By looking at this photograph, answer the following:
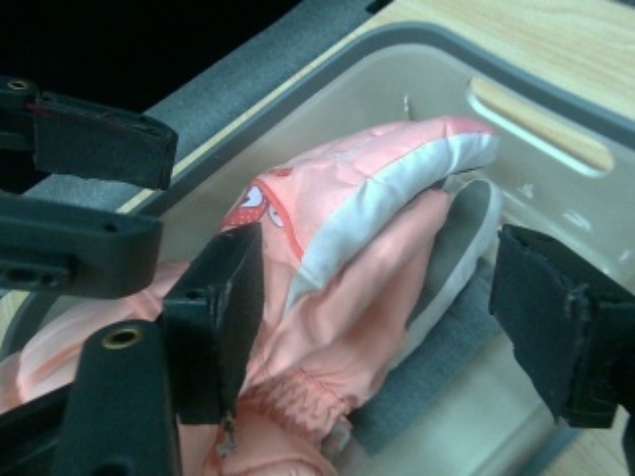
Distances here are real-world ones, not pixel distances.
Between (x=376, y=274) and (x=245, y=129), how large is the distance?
114mm

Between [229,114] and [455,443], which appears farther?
[229,114]

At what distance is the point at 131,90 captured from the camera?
119.1 cm

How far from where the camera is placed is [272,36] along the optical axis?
1219 mm

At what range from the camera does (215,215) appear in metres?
0.244

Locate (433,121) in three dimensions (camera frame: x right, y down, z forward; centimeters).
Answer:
(4.6, -4.6, 17.0)

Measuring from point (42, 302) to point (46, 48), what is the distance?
108.0 centimetres

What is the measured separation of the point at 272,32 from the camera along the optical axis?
4.027 feet

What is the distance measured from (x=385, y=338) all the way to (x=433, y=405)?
0.067 meters

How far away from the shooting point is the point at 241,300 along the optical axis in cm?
8.1

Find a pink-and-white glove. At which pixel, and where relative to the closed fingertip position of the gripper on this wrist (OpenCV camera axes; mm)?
(364, 229), offset (2, -12, 36)

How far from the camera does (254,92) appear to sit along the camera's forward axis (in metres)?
1.124

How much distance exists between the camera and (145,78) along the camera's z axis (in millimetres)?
1195

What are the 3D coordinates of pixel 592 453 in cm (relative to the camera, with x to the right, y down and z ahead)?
(12.5, 9.8, 18.8)

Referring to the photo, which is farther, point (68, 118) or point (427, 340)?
point (427, 340)

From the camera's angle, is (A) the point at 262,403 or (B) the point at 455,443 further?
(B) the point at 455,443

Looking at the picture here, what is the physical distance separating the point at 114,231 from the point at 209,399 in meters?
0.038

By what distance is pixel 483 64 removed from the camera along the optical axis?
20.6cm
